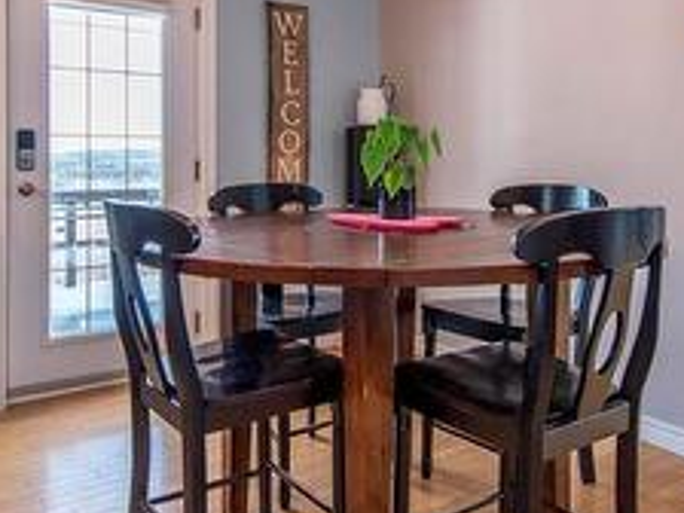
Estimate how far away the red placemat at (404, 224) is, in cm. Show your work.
Endpoints: (329, 219), (463, 223)
Actual size ≈ 37.4 cm
Size in the image = √((463 − 329)² + (223 − 219)²) = 134 px
Focal length ≈ 700 px
Distance = focal length × actual size ÷ size in the image = 700 × 37.4 ÷ 134 = 195.4 cm
